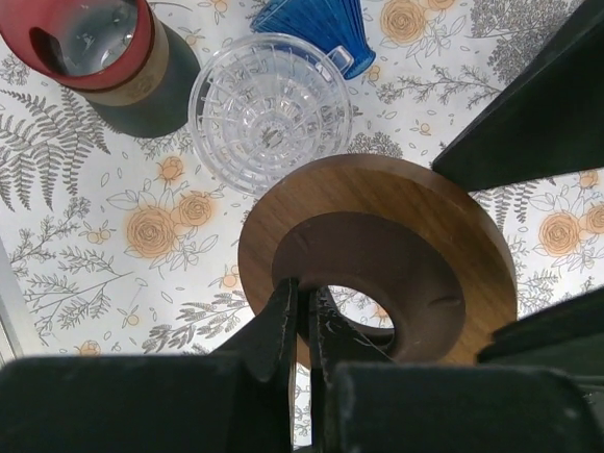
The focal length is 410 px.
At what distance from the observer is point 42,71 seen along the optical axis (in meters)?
0.214

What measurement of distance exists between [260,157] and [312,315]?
255mm

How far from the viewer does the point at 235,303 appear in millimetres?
351

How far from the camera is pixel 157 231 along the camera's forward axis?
34.4 cm

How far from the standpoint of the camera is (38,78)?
1.089 feet

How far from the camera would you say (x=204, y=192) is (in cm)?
34.5

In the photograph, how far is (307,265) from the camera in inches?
5.42

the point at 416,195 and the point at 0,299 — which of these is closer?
the point at 416,195

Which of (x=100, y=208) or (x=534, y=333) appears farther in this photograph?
(x=100, y=208)

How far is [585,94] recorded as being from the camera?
0.107 metres

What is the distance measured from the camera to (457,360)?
135mm

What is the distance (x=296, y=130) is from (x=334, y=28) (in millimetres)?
84

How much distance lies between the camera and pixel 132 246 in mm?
343

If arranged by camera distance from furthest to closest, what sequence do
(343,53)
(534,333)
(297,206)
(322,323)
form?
(343,53) > (297,206) > (322,323) > (534,333)

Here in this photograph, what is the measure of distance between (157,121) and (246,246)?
0.661 ft

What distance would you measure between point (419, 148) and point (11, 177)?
34.3 centimetres

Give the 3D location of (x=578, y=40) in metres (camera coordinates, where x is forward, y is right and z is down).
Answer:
(0.099, 0.068, -0.046)

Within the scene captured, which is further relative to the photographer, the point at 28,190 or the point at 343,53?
the point at 28,190

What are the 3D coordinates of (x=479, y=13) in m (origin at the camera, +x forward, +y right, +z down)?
(0.352, 0.154, -0.186)

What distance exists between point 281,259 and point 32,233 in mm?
290

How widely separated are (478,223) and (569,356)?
1.77 inches

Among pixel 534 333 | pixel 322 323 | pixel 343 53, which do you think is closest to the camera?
pixel 534 333

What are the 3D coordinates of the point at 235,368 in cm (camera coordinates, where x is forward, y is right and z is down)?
(3.5, -0.6, 1.2)
